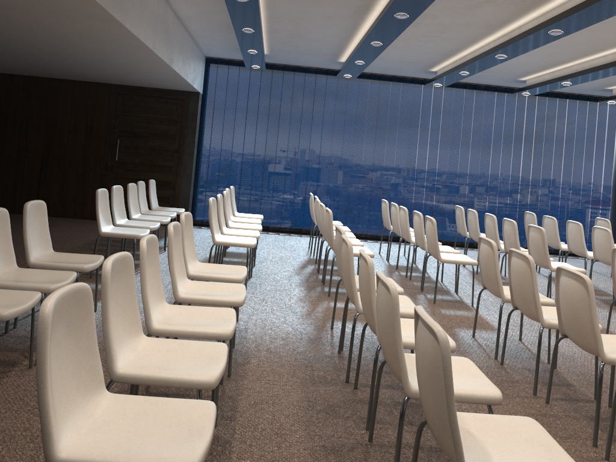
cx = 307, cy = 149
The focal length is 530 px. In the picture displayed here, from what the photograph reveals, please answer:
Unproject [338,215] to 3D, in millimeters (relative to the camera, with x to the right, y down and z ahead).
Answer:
(570, 1241, 9898)

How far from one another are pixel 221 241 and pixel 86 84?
5.37 meters

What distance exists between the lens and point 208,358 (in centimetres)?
240

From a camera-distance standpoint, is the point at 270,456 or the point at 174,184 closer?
the point at 270,456

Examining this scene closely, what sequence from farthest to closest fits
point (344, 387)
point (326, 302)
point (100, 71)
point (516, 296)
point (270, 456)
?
point (100, 71)
point (326, 302)
point (516, 296)
point (344, 387)
point (270, 456)

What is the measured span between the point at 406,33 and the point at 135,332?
538cm

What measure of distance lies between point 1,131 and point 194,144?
338 cm

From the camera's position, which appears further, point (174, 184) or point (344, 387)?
point (174, 184)

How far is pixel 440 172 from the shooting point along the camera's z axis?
10045 millimetres

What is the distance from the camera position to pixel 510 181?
33.2 ft

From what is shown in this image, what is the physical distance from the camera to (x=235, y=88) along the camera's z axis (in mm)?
9851

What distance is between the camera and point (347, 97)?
9940mm

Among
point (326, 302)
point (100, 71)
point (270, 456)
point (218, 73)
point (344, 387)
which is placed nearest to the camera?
point (270, 456)

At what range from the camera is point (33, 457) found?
2.29 meters

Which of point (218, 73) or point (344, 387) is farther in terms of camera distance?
point (218, 73)

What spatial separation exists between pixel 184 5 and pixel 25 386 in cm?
467

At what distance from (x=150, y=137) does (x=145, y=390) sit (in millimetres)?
6981

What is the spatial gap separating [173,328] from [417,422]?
144 centimetres

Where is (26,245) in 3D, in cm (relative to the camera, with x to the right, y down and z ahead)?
(-206, 70, 387)

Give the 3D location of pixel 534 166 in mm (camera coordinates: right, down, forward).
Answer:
(4362, 334, 10153)

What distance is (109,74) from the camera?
27.2ft

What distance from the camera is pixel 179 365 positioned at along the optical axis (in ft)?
7.53

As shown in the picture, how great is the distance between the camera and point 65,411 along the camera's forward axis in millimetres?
1702
